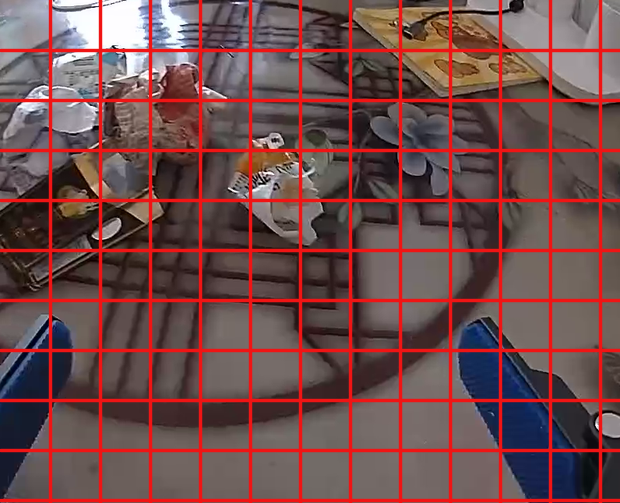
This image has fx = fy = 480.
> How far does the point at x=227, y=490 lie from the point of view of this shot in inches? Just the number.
7.0
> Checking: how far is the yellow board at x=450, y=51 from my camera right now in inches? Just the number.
15.9
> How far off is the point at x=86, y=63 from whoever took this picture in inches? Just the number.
12.0
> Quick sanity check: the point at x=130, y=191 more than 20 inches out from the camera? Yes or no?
No.
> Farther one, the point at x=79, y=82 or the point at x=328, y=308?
point at x=79, y=82
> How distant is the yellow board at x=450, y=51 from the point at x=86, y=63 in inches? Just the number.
12.5
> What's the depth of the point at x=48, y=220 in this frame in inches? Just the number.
9.2
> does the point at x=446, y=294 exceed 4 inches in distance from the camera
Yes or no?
Yes.
